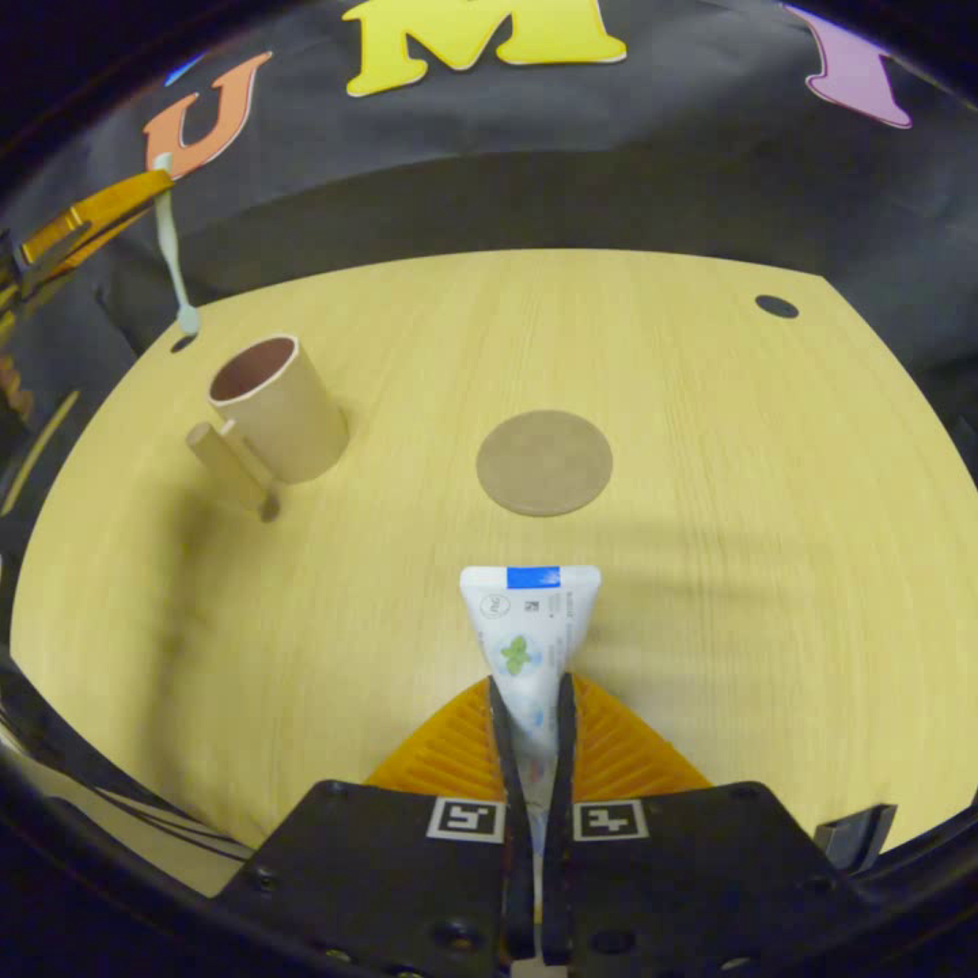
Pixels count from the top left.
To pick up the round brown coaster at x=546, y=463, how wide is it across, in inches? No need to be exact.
3 inches
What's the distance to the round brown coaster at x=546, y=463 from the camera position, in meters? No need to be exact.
0.27 meters
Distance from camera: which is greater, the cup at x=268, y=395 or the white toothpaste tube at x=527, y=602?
the cup
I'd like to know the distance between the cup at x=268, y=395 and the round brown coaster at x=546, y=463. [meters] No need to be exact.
0.18 meters
